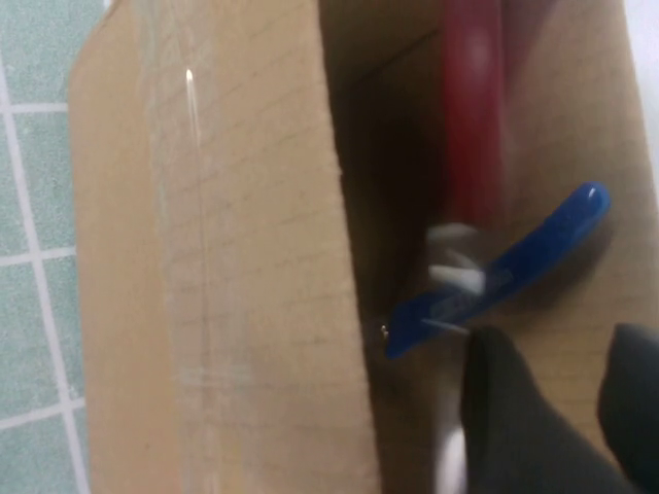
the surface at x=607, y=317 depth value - 6.9 inches.
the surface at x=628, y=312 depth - 6.7 inches.
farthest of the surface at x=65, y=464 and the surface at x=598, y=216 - The surface at x=65, y=464.
